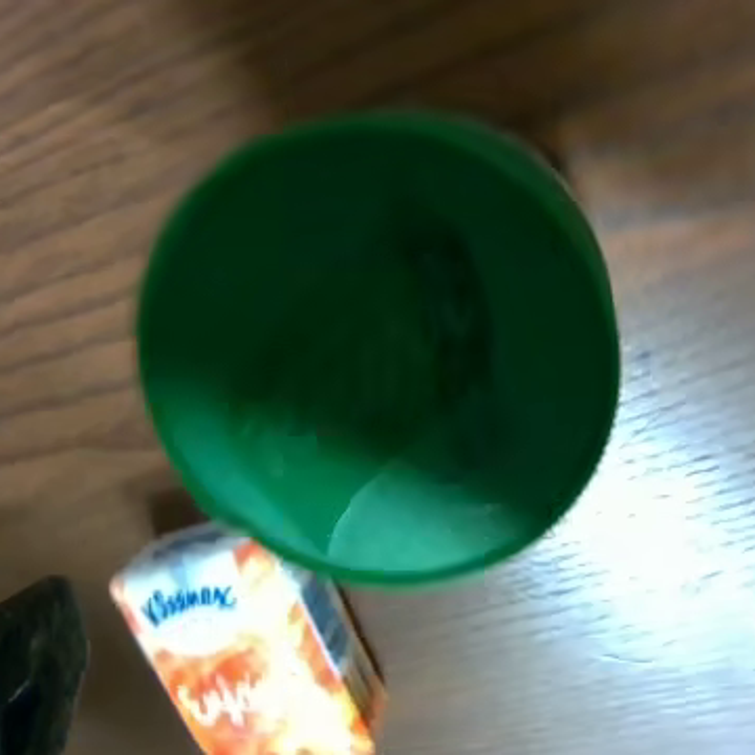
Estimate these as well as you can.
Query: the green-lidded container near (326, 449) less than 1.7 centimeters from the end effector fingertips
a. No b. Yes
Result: a
